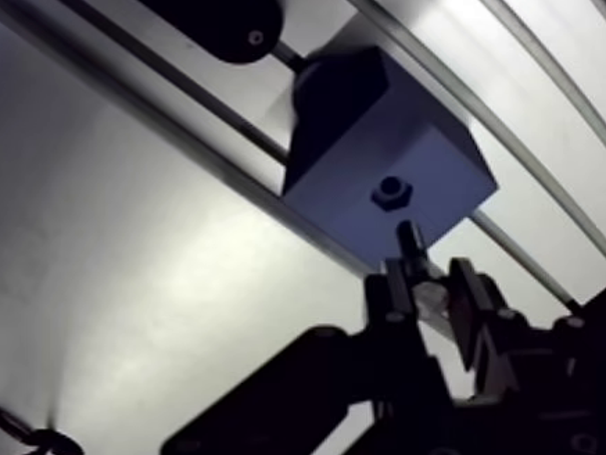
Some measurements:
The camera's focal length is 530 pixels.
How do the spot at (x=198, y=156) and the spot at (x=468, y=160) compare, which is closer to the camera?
spot at (x=468, y=160)
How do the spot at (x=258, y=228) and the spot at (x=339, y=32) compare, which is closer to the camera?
spot at (x=339, y=32)
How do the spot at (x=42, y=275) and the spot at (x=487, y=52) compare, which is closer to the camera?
spot at (x=487, y=52)
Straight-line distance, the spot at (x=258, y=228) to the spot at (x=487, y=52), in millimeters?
175
